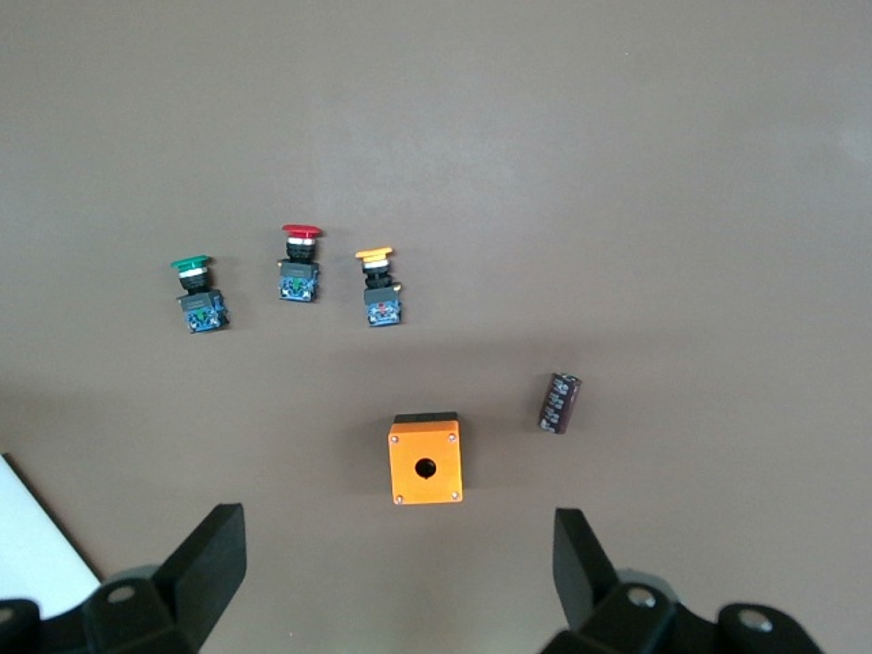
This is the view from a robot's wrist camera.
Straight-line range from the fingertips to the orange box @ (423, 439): 376 mm.
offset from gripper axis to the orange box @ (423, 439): Left: 2 mm, down: 95 mm.
